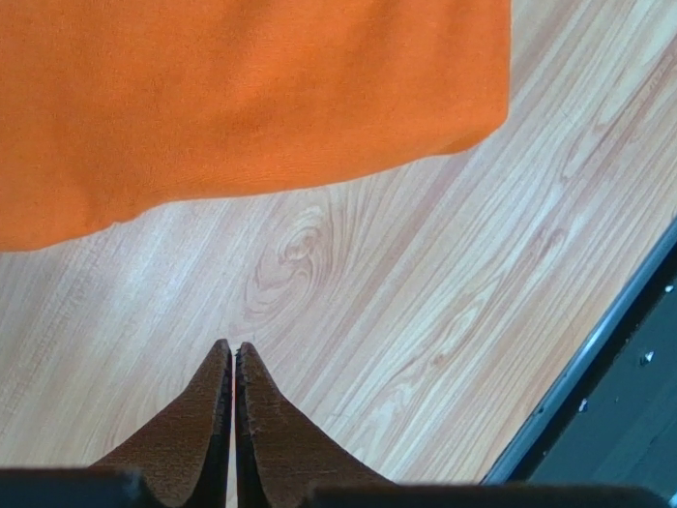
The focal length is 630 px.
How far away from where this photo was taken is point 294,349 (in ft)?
0.819

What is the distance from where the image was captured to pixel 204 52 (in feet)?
0.615

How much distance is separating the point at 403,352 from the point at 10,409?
0.160 metres

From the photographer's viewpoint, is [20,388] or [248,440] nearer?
[248,440]

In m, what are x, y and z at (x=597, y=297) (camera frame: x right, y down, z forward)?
(0.121, 0.021, 0.320)

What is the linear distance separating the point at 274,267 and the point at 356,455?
0.347 feet

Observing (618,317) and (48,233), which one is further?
(618,317)

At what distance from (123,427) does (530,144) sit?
195 mm

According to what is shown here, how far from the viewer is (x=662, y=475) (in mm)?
392

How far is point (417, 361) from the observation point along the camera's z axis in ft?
0.926

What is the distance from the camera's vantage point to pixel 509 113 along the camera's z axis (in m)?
0.258

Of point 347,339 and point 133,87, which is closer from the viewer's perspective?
point 133,87

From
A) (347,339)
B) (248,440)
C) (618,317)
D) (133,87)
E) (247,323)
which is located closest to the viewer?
(248,440)

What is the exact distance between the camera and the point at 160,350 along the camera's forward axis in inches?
8.76

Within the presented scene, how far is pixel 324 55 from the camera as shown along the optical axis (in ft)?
0.680

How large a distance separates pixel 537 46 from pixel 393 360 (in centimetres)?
13.5

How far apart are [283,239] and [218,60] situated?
2.73 inches

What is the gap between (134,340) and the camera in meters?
0.216

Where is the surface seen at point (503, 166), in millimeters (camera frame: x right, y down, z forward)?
(64, -34, 266)

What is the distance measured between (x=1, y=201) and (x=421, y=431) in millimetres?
211

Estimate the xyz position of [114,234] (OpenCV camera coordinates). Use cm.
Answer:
(-7.4, -0.7, 20.0)

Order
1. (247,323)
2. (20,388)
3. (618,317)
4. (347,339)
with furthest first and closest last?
(618,317) > (347,339) > (247,323) > (20,388)

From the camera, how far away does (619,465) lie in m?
0.372
